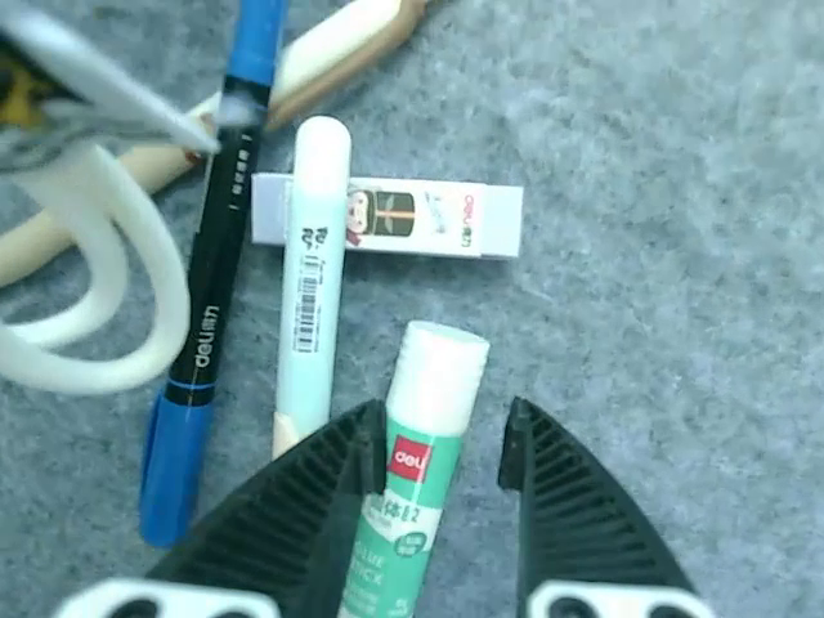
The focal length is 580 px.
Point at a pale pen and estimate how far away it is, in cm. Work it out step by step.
Location: (313, 282)
Edges: (282, 285), (340, 290)
Span in the image = sqrt((340 - 282)**2 + (290 - 285)**2) = 58 px
Real span ~ 1.2 cm
Depth = focal length * real span / span in the image = 580 * 1.2 / 58 = 12.0 cm
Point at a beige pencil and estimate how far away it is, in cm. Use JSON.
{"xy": [336, 50], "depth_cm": 13.1}
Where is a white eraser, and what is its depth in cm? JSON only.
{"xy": [385, 215], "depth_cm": 12.8}
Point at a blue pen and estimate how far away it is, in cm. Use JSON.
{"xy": [213, 295], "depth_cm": 13.3}
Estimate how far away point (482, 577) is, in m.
0.150
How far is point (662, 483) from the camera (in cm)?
14.5
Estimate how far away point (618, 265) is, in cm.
14.0
